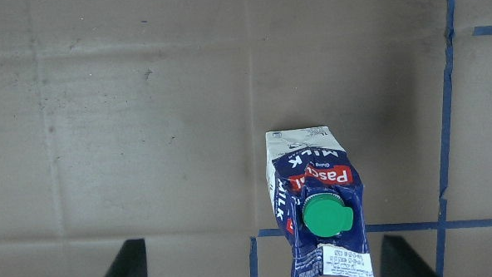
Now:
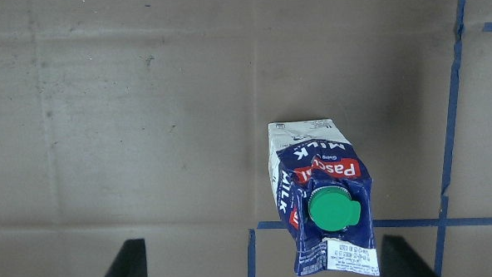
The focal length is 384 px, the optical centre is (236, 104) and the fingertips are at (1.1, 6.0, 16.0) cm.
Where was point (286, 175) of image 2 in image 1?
[281, 183]
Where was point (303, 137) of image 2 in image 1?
[299, 145]
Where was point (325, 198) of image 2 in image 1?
[318, 205]
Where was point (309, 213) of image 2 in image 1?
[303, 220]
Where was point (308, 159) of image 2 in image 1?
[302, 167]
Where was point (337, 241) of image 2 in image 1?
[331, 247]
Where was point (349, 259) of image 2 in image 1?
[344, 264]
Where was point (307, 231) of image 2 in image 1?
[301, 238]
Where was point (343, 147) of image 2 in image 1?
[336, 154]
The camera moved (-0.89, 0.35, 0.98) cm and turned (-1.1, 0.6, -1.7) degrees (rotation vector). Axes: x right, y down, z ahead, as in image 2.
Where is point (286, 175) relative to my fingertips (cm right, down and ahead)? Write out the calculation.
Match in image 1: (281, 183)
Lens distortion: small, but the point shifts too little to triangulate reliably
Depth by eye ≈ 31.8 cm
Right of the camera = (x - centre x) · depth / focal length = (286 - 236) · 31.8 / 384 = 4.1 cm
Down from the camera = (y - centre y) · depth / focal length = (175 - 104) · 31.8 / 384 = 5.9 cm
Offset = (right, down, depth) - fingertips = (4.1, 5.9, 31.8) - (1.1, 6.0, 16.0) = (3.0, -0.1, 15.8) cm
Would the fingertips close on that exact spot? no
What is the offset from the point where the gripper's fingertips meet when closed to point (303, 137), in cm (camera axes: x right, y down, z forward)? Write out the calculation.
Match in image 1: (299, 145)
Lens distortion: small
With the camera's turn undone = (299, 145) rotated by (1.1, -0.6, 1.7) degrees = (294, 139)
Parallax in x = 294 - 303 = -9 px, too small to triangulate
Depth by eye ≈ 39.6 cm
Right of the camera = (x - centre x) · depth / focal length = (303 - 236) · 39.6 / 384 = 6.9 cm
Down from the camera = (y - centre y) · depth / focal length = (137 - 104) · 39.6 / 384 = 3.4 cm
Offset = (right, down, depth) - fingertips = (6.9, 3.4, 39.6) - (1.1, 6.0, 16.0) = (5.8, -2.6, 23.6) cm
Would the fingertips close on that exact spot? no
